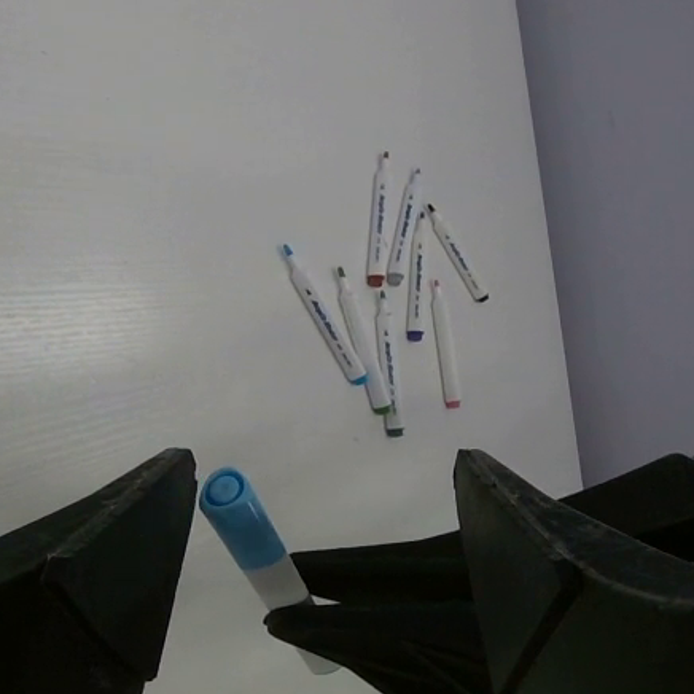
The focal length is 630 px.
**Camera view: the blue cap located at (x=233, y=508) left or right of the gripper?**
Left

